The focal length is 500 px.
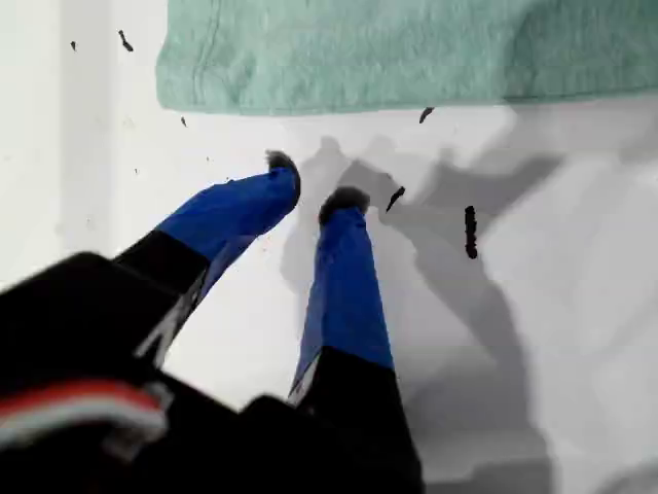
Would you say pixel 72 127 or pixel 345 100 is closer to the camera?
pixel 345 100

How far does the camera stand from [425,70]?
6.12 inches

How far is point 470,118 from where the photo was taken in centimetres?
15.6

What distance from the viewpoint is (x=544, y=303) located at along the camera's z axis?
159 millimetres

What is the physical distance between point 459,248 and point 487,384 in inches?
1.93

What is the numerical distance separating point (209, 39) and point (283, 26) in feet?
0.093

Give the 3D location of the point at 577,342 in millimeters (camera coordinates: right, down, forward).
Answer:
(78, 30, 158)

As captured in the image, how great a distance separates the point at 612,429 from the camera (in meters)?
0.160

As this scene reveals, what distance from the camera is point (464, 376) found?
0.178m

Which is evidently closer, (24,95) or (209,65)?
(209,65)

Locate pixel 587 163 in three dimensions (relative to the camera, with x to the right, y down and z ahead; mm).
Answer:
(74, -24, 144)

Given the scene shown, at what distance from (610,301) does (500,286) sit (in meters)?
0.031

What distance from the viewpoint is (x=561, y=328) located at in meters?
0.159

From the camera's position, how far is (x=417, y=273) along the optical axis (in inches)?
6.92

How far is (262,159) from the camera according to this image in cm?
19.1

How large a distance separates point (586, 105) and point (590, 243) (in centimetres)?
3.9

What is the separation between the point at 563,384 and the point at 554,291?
3.1 cm

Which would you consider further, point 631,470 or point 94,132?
point 94,132

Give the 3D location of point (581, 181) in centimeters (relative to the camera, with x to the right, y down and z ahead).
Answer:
(7.3, -1.9, 14.6)

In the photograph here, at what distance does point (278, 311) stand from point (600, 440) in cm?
12.1

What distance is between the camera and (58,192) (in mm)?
238
